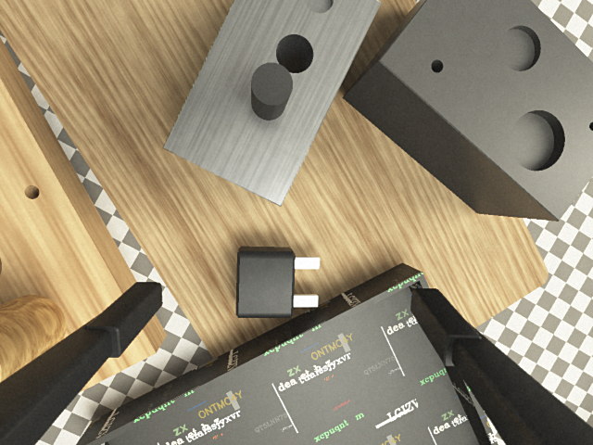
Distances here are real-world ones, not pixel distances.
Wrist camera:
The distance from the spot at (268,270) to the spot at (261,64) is 4.0 inches.
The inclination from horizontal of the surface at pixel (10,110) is 1 deg.
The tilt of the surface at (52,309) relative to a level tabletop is 90 deg.
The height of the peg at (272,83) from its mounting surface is 1.1 inches.
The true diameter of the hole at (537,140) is 1.1 inches.
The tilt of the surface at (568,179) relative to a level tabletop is 0 deg.
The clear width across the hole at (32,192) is 0.3 inches.
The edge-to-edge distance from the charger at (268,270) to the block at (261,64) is 1.0 inches.
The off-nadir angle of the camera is 8 deg.
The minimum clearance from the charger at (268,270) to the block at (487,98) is 3.2 inches.
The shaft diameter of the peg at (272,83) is 0.6 inches.
